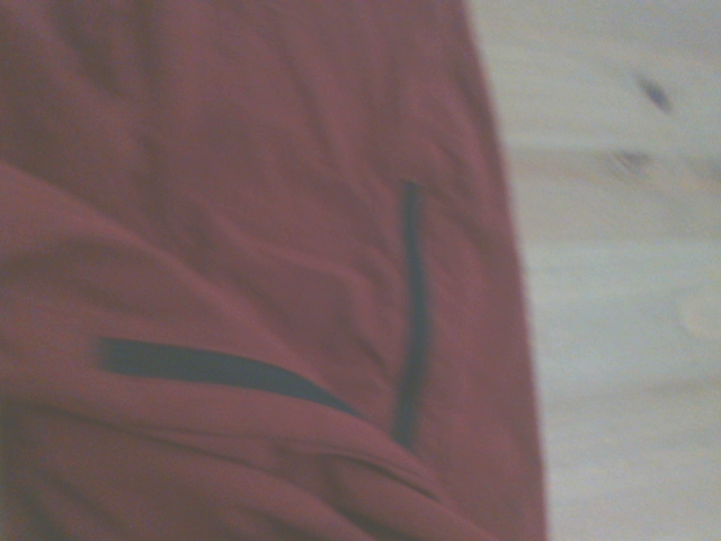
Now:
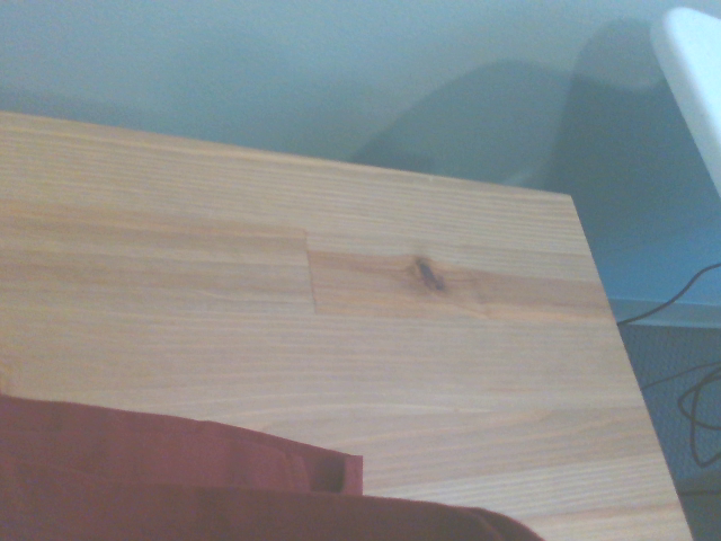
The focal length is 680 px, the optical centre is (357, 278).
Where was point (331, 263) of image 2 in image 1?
out of view
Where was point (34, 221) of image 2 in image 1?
out of view
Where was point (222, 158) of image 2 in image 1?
out of view
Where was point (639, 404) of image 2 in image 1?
out of view
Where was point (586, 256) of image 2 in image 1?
out of view
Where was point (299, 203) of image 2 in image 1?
out of view
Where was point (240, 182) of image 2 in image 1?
out of view
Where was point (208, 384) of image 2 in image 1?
out of view
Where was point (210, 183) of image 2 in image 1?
out of view
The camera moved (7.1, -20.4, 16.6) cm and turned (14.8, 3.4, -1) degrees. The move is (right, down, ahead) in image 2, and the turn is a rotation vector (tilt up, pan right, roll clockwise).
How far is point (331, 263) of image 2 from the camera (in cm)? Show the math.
Same point in image 1: out of view, so can't triangulate
Depth by eye ≈ 32.0 cm
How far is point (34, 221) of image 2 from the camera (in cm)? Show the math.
Same point in image 1: out of view, so can't triangulate
Depth by eye ≈ 26.4 cm
